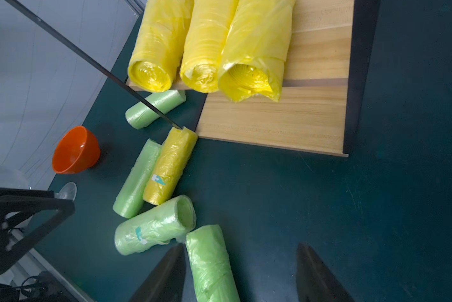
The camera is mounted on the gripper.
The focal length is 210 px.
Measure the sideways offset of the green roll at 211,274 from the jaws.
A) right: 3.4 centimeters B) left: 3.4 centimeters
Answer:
B)
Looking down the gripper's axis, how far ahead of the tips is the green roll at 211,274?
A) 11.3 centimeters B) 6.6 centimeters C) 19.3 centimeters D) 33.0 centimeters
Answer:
A)
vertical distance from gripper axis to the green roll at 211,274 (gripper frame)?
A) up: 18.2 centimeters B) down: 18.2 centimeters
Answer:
B)
